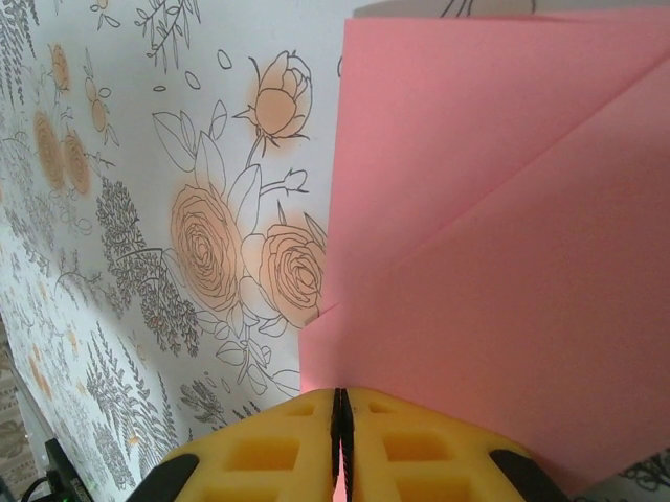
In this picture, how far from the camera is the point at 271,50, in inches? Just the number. 3
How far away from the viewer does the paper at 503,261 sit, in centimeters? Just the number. 6
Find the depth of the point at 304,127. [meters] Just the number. 0.08
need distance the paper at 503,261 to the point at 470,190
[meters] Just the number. 0.01
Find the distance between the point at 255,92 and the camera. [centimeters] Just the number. 9
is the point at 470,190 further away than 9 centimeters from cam no
